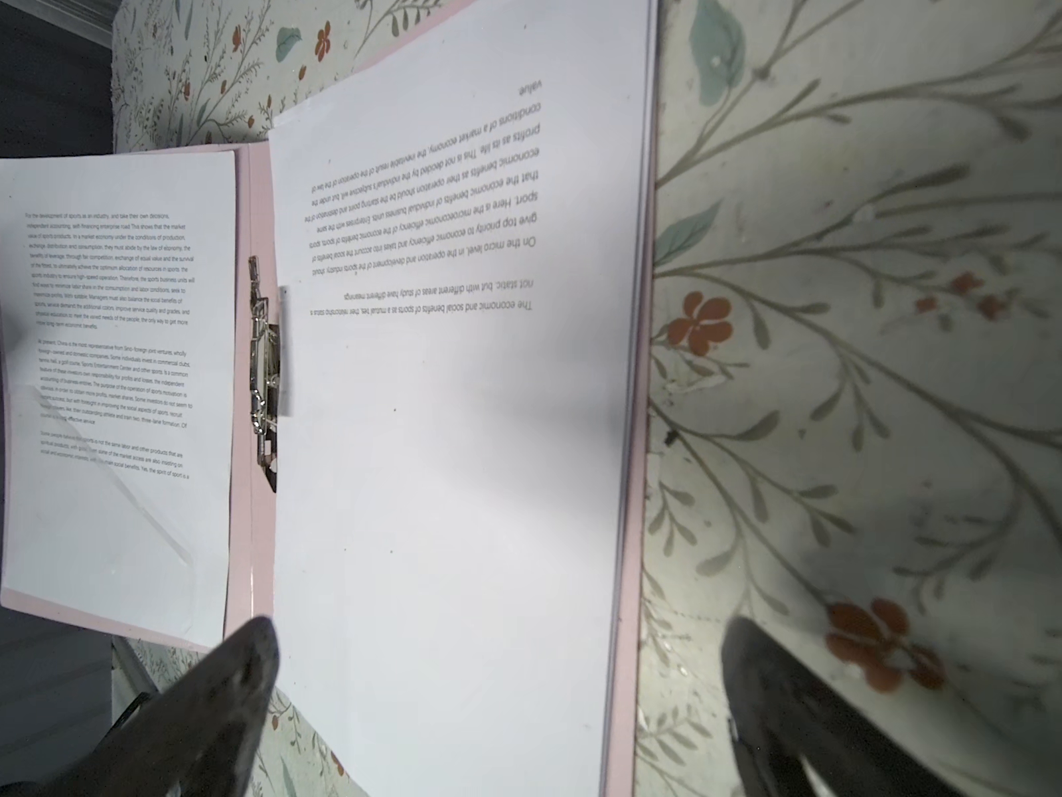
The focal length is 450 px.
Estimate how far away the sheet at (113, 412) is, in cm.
28.7
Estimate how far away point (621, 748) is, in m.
0.131
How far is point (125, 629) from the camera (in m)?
0.309
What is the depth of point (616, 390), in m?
0.129
